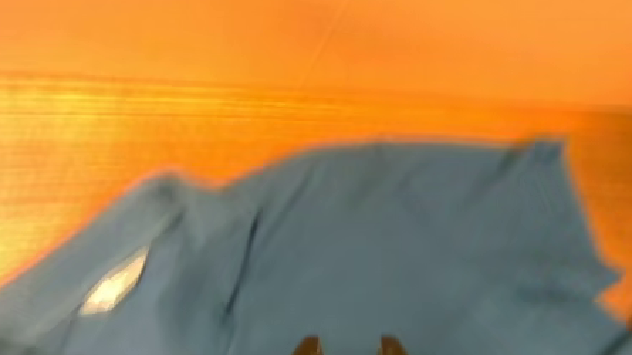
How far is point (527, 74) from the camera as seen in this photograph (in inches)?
17.25

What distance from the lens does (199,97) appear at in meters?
0.379

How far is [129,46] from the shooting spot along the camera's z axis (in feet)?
1.057

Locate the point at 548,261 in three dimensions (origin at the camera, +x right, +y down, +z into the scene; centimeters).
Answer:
(21.9, 7.9, 41.3)

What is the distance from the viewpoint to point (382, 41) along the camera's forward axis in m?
0.359

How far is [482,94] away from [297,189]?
0.223 m

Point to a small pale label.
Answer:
(112, 284)

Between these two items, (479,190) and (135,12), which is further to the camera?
(479,190)

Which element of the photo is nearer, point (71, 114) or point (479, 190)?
point (71, 114)

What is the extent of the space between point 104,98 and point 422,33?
24.5cm

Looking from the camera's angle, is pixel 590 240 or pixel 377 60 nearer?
pixel 377 60

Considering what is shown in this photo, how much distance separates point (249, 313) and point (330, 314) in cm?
5.8

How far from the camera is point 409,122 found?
43.7cm

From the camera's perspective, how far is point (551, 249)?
42.1 cm

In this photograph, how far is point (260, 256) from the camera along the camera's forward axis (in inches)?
13.27

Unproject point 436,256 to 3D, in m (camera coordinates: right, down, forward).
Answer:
(0.102, 0.066, 0.379)

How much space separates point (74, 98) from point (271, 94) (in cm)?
14.7

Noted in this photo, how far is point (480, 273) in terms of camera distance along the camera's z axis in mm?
385
